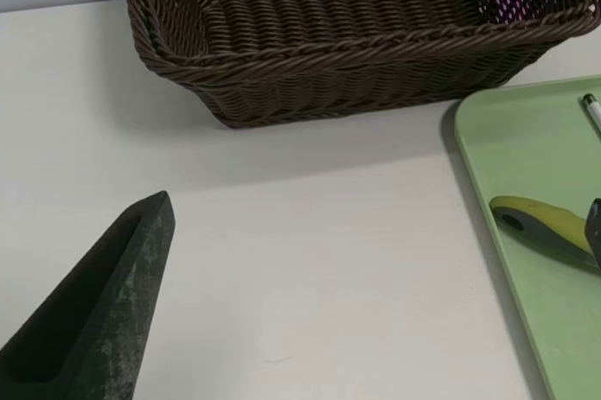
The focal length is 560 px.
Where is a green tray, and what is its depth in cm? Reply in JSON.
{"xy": [531, 144], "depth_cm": 41.4}
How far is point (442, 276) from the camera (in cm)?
36.4
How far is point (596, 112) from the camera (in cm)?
42.0
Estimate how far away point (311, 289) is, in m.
0.357
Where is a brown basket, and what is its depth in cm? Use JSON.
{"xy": [312, 15], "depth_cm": 46.1}
